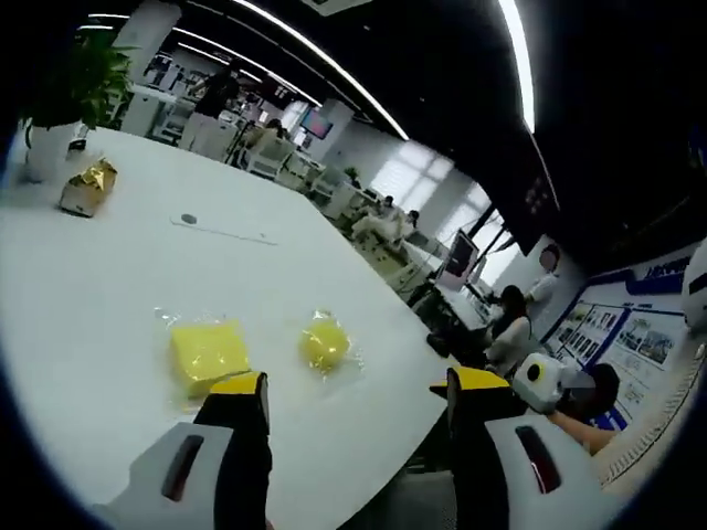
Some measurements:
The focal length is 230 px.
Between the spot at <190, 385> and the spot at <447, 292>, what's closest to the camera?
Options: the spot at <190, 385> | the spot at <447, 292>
the spot at <190, 385>
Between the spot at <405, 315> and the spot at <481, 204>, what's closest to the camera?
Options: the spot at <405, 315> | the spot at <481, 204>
the spot at <405, 315>
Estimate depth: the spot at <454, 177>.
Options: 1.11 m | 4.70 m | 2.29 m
4.70 m
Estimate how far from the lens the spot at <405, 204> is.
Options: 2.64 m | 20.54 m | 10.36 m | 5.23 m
5.23 m
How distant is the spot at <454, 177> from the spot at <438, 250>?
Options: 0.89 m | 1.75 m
1.75 m
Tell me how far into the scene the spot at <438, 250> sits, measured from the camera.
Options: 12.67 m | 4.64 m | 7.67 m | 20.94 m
4.64 m
